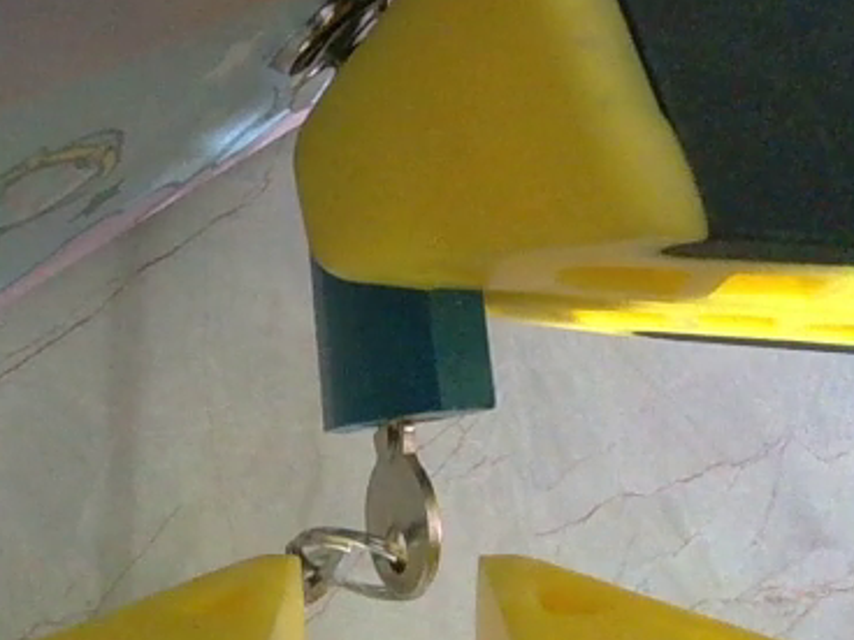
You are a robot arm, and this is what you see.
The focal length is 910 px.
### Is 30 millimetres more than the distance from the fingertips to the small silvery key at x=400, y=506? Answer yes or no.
yes

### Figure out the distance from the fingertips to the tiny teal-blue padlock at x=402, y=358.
I estimate 0.029 metres.

